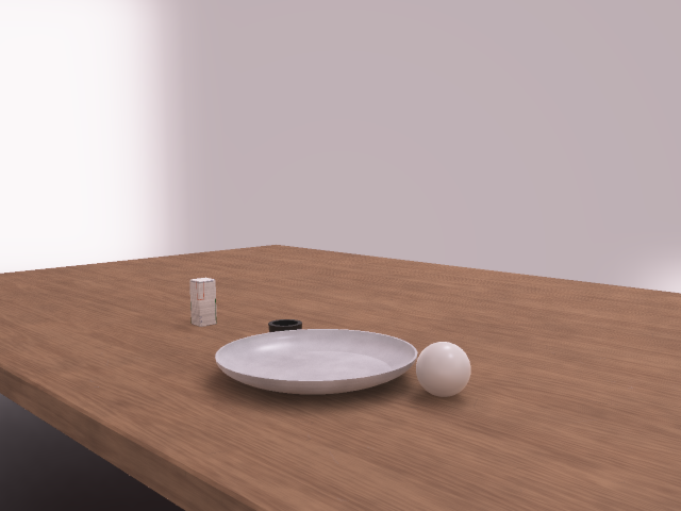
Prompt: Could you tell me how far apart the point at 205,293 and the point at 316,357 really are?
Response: 20.8 cm.

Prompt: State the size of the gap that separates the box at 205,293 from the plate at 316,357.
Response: 15.3 cm.

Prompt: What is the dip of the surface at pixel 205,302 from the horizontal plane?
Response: 90°.

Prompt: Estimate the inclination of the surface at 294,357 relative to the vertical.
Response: 89°.

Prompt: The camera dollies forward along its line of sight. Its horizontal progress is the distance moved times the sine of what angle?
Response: 83°.

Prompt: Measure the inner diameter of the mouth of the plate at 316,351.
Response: 16.9 cm.

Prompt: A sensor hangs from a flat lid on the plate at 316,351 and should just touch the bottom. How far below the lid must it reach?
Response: 1.7 cm.

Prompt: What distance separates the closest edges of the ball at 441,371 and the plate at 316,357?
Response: 0.8 cm.

